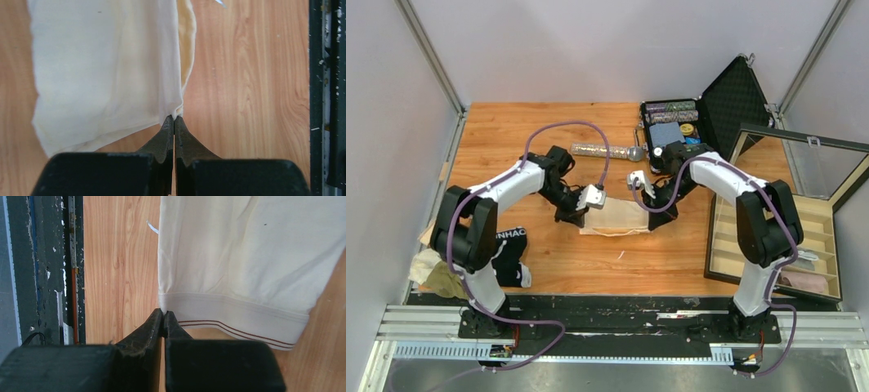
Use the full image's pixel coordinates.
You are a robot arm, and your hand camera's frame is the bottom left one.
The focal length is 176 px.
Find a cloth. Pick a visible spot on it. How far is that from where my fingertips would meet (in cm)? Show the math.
Where the fingertips would meet: at (164, 314), depth ≈ 14.9 cm
Cloth: at (244, 257), depth ≈ 17.0 cm
Ahead = object depth - fingertip depth = 17.0 - 14.9 = 2.1 cm
Right of the fingertips ≈ 7.8 cm
Down from the fingertips ≈ -5.3 cm
Straight-line distance = √(ahead² + right² + down²) = √(2.1² + 7.8² + (-5.3)²) = 9.7 cm
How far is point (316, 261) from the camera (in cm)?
15.1
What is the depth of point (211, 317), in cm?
18.8
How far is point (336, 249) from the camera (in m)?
0.145
